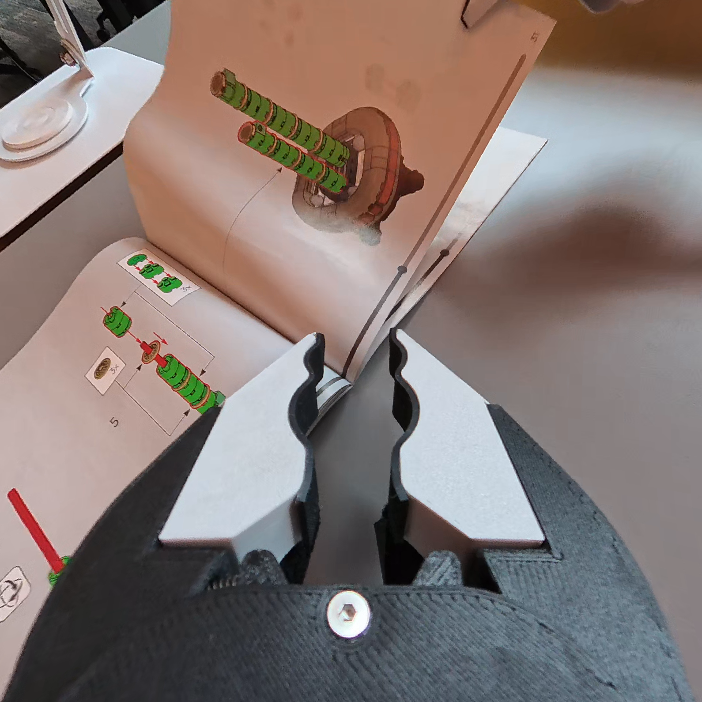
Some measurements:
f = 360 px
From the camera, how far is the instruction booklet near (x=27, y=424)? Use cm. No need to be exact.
19 cm

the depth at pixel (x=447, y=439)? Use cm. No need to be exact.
8 cm

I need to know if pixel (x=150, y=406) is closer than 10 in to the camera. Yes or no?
yes

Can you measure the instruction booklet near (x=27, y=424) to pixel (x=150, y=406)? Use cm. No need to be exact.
7 cm

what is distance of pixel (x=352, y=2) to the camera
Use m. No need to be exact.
0.17 m

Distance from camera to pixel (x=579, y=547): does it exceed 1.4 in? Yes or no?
yes

